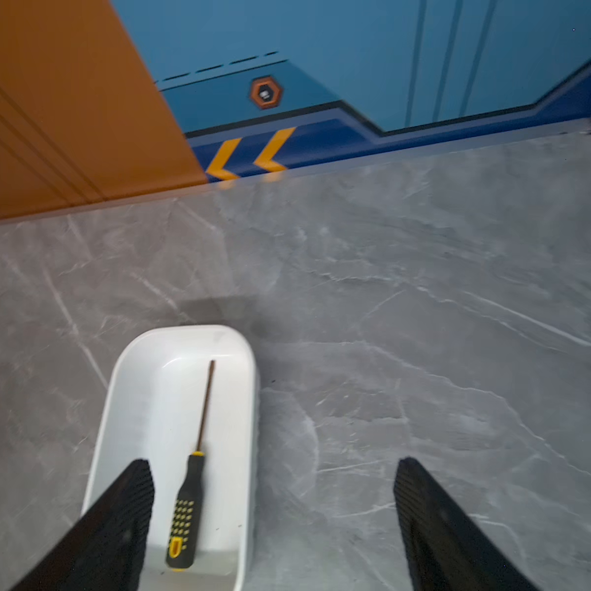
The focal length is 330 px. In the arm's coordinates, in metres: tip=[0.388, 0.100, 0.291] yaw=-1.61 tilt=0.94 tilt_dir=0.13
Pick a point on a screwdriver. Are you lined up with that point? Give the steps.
Screwdriver: pixel (188, 504)
Going straight down, the gripper lands at: (345, 473)
Offset right in the picture ≈ -0.158 m
Offset up in the picture ≈ -0.027 m
Picture right, in the arm's axes = (cos(yaw), sin(yaw)) = (cos(-1.61), sin(-1.61)) = (-0.039, -0.999)
Picture up, in the arm's axes = (-sin(yaw), cos(yaw)) = (0.999, -0.039)
Move = offset right × picture right + offset up × picture up = -0.158 × (-0.039, -0.999) + (-0.027) × (0.999, -0.039) = (-0.021, 0.159) m
Target = tip + move = (0.388, 0.100) + (-0.021, 0.159) = (0.367, 0.259) m
Distance to move = √((-0.021)² + 0.159²) = 0.160 m
Lined up (within 0.02 m)? 0.160 ≥ 0.02, so no
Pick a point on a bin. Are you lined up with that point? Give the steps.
Bin: pixel (147, 389)
Going straight down, the gripper lands at: (345, 473)
Offset right in the picture ≈ -0.230 m
Offset up in the picture ≈ 0.082 m
Picture right, in the arm's axes = (cos(yaw), sin(yaw)) = (cos(-1.61), sin(-1.61)) = (-0.039, -0.999)
Picture up, in the arm's axes = (-sin(yaw), cos(yaw)) = (0.999, -0.039)
Move = offset right × picture right + offset up × picture up = -0.230 × (-0.039, -0.999) + 0.082 × (0.999, -0.039) = (0.091, 0.227) m
Target = tip + move = (0.388, 0.100) + (0.091, 0.227) = (0.479, 0.327) m
Distance to move = √(0.091² + 0.227²) = 0.245 m
Lined up (within 0.02 m)? 0.245 ≥ 0.02, so no
